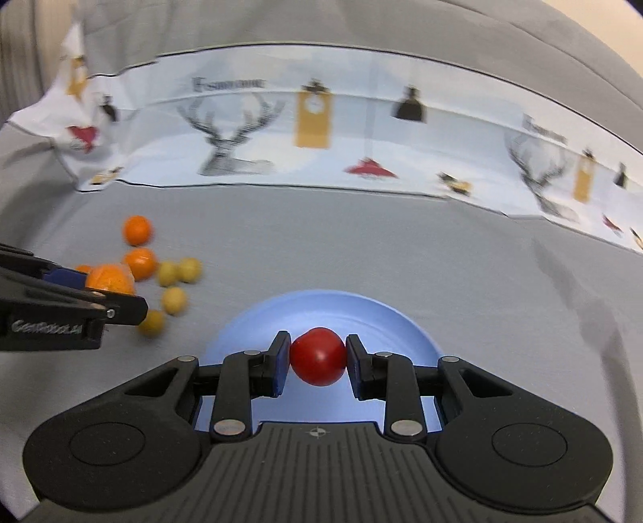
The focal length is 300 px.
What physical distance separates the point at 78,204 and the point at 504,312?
632 millimetres

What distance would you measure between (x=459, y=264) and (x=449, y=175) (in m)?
0.22

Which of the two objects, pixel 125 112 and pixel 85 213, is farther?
pixel 125 112

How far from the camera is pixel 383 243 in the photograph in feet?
1.15

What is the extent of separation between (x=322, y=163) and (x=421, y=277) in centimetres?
25.6

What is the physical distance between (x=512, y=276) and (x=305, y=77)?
445 millimetres

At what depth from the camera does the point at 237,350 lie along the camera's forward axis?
237 mm

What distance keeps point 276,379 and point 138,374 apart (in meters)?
0.20

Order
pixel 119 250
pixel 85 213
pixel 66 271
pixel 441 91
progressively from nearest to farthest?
1. pixel 66 271
2. pixel 119 250
3. pixel 85 213
4. pixel 441 91

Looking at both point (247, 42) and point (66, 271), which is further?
point (247, 42)

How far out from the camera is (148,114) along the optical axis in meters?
0.46

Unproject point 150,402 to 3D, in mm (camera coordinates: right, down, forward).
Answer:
(-41, 33, 61)

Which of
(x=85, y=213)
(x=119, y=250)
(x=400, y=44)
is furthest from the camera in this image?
(x=400, y=44)

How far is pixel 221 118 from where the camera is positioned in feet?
1.59

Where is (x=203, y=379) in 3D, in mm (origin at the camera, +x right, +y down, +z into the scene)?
(-36, 35, 87)

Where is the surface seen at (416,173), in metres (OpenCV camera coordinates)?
(0.164, -0.158, 0.466)

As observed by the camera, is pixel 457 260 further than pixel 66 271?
Yes

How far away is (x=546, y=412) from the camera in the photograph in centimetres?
5.1

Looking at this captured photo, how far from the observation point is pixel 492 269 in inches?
13.04

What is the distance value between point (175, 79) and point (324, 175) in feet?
1.10

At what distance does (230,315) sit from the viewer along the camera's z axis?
0.907 feet

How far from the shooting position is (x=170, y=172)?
442mm

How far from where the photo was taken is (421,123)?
468 mm
